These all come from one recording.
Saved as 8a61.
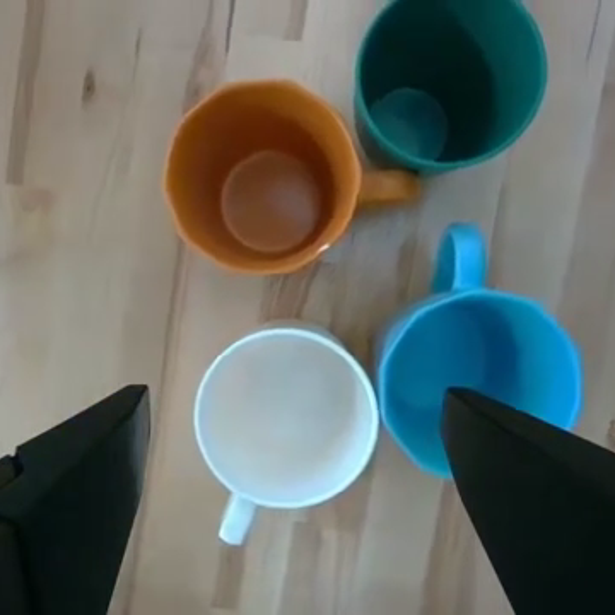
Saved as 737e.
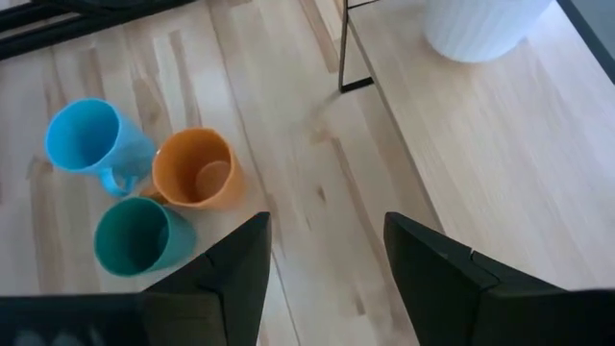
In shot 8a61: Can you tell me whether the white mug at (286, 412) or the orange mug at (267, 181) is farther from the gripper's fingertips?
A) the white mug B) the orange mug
B

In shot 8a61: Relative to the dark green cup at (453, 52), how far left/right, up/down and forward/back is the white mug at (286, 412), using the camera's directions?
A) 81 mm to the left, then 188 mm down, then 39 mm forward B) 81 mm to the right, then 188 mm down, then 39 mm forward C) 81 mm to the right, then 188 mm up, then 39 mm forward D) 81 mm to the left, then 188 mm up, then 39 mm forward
A

